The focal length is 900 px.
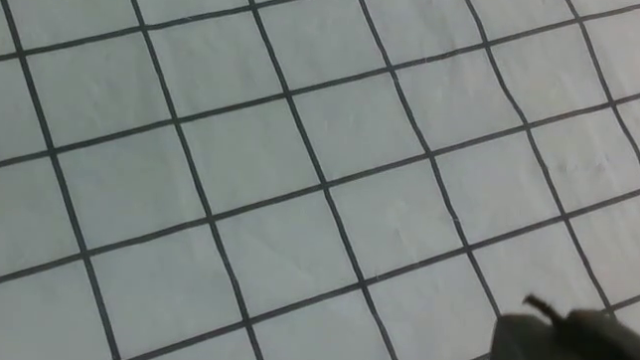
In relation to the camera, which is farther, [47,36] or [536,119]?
[536,119]

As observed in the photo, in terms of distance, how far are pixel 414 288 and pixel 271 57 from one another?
0.108 metres

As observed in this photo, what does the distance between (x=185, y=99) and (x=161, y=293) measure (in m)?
0.076

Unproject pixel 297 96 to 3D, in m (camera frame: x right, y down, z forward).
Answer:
(-0.009, -0.034, 0.364)

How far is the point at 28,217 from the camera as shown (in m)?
0.306

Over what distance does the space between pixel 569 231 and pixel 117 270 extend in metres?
0.193

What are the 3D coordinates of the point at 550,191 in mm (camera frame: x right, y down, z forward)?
(96, 5, 398)

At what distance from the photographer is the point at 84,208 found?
1.032 ft

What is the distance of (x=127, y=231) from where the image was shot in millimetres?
318

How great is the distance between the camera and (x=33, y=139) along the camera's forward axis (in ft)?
1.036

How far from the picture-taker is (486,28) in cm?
41.6

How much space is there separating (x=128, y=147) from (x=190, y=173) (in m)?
0.025

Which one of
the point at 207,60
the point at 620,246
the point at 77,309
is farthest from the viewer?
the point at 620,246

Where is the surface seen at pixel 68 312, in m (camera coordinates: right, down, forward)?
(-0.086, 0.046, 0.301)

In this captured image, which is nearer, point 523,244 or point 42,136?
point 42,136

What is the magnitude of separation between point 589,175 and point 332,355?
15.0cm

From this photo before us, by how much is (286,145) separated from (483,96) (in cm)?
9.8

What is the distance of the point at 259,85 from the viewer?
0.358 meters

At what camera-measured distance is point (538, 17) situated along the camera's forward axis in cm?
43.0

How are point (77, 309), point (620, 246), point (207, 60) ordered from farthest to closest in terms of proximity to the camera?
point (620, 246)
point (207, 60)
point (77, 309)

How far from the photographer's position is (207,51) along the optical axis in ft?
1.156

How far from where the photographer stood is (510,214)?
38.7 cm
